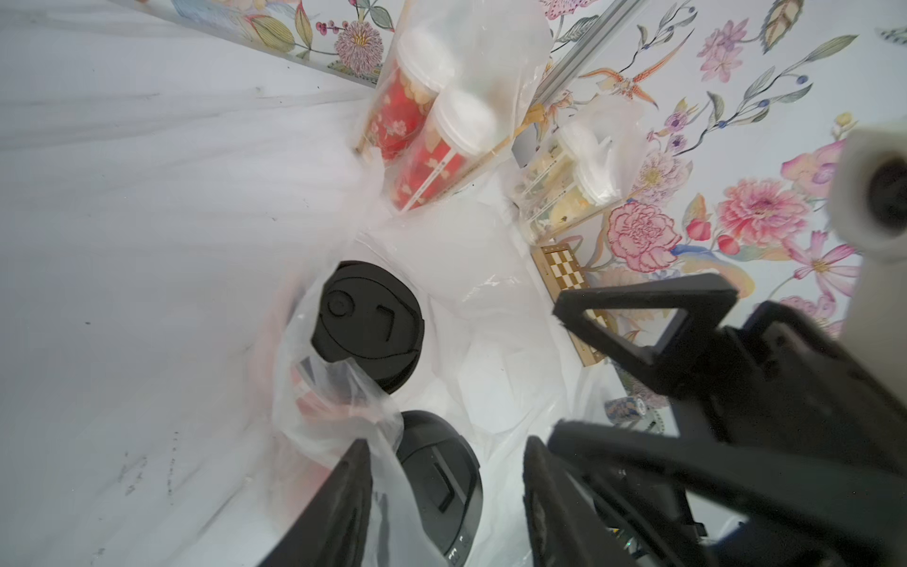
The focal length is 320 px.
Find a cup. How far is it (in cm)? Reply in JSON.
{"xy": [458, 136], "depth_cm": 37.4}
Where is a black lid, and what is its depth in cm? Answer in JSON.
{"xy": [370, 327], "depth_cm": 17.9}
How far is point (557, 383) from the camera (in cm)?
56.0
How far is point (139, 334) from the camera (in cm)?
26.9
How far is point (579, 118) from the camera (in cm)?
62.2
